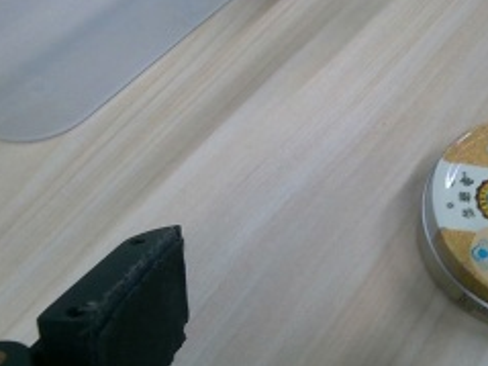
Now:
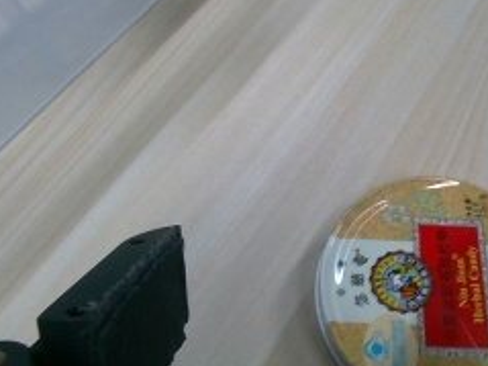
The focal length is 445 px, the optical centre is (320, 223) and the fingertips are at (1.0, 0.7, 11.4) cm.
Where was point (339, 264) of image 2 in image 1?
[448, 183]
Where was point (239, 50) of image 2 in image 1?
[345, 12]
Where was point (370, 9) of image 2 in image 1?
out of view
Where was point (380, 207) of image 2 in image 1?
[484, 140]
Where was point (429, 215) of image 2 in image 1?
out of view
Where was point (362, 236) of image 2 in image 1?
[468, 162]
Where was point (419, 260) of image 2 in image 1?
out of view
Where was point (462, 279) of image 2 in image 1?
out of view
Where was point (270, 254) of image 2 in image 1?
[373, 183]
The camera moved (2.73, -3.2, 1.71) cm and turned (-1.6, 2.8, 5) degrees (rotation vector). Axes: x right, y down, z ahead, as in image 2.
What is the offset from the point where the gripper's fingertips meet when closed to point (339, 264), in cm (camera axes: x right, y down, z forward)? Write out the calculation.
In image 1: (448, 183)
Lens distortion: small
Corrected for the turn = (448, 183) rotated by (1.6, -2.8, -5) degrees = (421, 161)
Parallax in y = 161 - 264 = -103 px
Pixels from centre = 161 - 223 = -62 px
Depth = (focal length * move down - pixels from centre * move ahead) / parallax = (445 * (-3.2) - (-62) * 1.71) / (-103) = (-1424 - (-106.02)) / (-103) = -1317.98 / (-103) = 12.8 cm
Right of the camera = (x - centre x) * depth / focal length = (339 - 320) * 12.8 / 445 = 0.5 cm
Down from the camera = (y - centre y) * depth / focal length = (264 - 223) * 12.8 / 445 = 1.2 cm
From the fingertips = (right, down, depth) - fingertips = (0.5, 1.2, 12.8) - (1.0, 0.7, 11.4) = (-0.5, 0.5, 1.4) cm
If I closed now, would that point be between the fingertips? maybe
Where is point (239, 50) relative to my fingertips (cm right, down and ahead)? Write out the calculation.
In image 1: (345, 12)
Lens distortion: small
Corrected for the turn = (345, 12) rotated by (1.6, -2.8, -5) degrees = (304, -4)
Parallax in x = 304 - 239 = 65 px
Pixels from centre = 304 - 320 = -16 px
Depth = (focal length * move right - pixels from centre * move ahead) / parallax = (445 * 2.73 - (-16) * 1.71) / 65 = (1214.85 - (-27.36)) / 65 = 1242.21 / 65 = 19.1 cm
Right of the camera = (x - centre x) * depth / focal length = (239 - 320) * 19.1 / 445 = -3.5 cm
Down from the camera = (y - centre y) * depth / focal length = (50 - 223) * 19.1 / 445 = -7.4 cm
From the fingertips = (right, down, depth) - fingertips = (-3.5, -7.4, 19.1) - (1.0, 0.7, 11.4) = (-4.5, -8.1, 7.7) cm
If I closed now, would that point be between the fingertips? no
